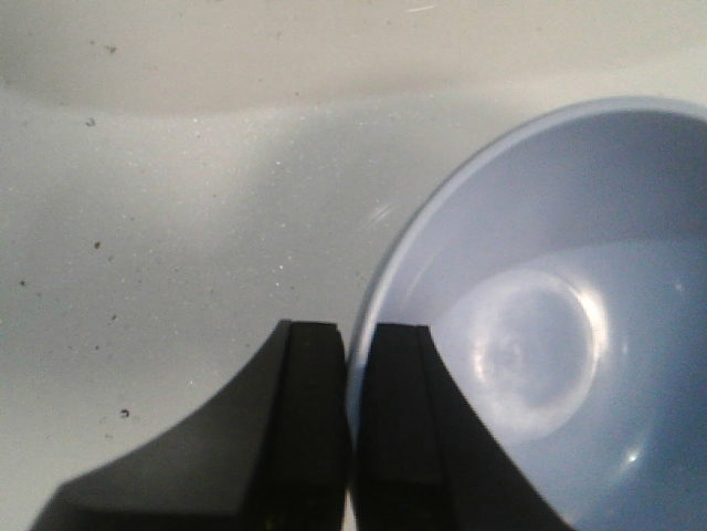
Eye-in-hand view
deeper of the point at <407, 486> and the point at <665, 313>: The point at <665, 313>.
distance camera to the point at <559, 354>: 171 mm.
viewer distance to the point at <398, 453>: 77 mm.
the point at <665, 313> to the point at <559, 354> straight line: 33 mm.
the point at <355, 285> z distance from camera: 174 mm.
the point at <25, 61> distance from lens: 164 mm.
